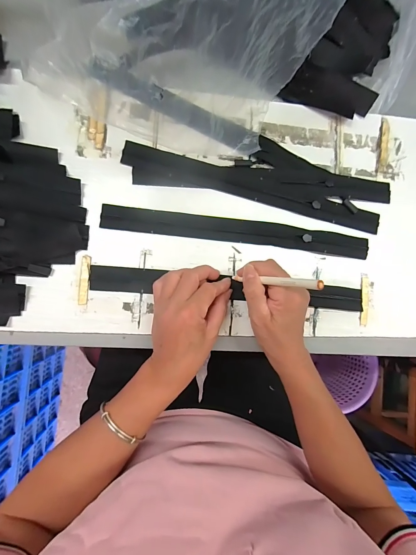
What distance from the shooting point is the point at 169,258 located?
14.24 inches

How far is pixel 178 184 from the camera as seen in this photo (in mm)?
369

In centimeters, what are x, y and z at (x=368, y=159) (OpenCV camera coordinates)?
(22.6, -16.6, 40.5)

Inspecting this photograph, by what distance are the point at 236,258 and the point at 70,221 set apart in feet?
0.67

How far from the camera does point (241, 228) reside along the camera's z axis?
374 mm

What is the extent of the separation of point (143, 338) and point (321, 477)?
10.61 inches

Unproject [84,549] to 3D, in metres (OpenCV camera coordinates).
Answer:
(-0.086, 0.190, 0.201)

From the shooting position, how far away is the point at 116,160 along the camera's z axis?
1.177 feet

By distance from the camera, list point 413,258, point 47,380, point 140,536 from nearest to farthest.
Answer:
point 140,536, point 413,258, point 47,380

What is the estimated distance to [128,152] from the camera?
0.36 meters

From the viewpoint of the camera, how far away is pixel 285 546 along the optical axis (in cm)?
21.6

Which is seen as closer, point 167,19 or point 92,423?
point 167,19

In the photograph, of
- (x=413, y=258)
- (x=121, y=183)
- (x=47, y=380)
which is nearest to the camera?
(x=121, y=183)

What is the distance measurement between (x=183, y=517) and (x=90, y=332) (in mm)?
210

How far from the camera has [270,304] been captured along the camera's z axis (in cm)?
31.6

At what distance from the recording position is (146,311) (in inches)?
14.04

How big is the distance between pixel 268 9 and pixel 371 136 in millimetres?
253

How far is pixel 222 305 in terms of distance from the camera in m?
0.34

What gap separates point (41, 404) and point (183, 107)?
93.6 cm

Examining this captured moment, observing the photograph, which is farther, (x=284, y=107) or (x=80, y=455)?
(x=284, y=107)

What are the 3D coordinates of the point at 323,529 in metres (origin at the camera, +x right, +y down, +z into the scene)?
(0.093, 0.202, 0.231)

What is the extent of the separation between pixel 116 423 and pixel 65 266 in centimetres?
19.1

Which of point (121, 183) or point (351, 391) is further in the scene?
point (351, 391)
